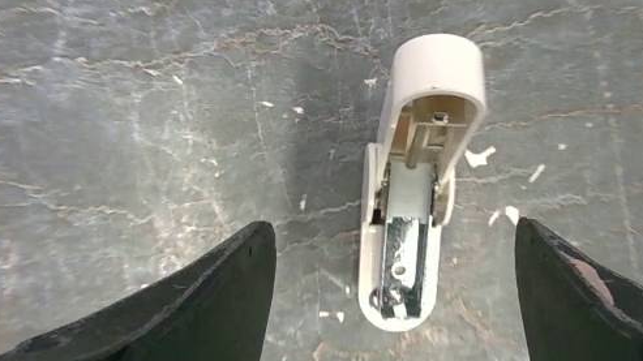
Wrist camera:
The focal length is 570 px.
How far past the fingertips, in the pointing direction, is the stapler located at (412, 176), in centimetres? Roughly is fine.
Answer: 3 centimetres
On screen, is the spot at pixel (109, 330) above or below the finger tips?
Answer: below
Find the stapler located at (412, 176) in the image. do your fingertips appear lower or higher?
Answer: lower
